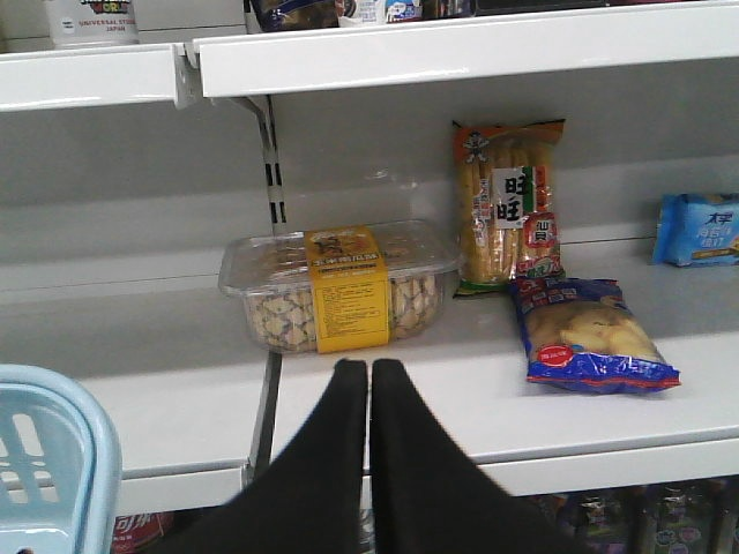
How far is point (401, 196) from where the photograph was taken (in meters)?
0.722

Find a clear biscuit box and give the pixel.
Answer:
(342,290)

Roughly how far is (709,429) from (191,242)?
0.589m

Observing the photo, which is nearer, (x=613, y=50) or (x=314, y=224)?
(x=613, y=50)

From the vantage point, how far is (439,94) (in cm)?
67.5

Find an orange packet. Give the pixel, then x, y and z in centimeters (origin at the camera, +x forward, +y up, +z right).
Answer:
(507, 208), at (66.6, 6.2, 15.8)

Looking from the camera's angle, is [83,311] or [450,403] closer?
[450,403]

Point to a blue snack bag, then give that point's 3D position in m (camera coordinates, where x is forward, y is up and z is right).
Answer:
[589,345], at (0.483, -0.071, 0.183)

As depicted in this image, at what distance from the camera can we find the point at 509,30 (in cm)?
30.5

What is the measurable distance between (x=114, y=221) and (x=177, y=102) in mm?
455

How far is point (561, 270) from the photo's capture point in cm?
66.6

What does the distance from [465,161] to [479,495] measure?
63.7 centimetres

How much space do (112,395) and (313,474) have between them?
0.510 m

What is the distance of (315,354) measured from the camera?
0.551 m

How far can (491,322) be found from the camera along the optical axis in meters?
0.578

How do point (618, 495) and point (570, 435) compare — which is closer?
point (570, 435)

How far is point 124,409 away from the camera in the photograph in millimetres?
500

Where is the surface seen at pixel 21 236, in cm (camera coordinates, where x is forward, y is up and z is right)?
(71.9, 3.2, -44.2)

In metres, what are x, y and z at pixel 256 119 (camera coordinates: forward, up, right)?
(0.675, 0.169, -0.137)

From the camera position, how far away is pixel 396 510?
2.61 inches
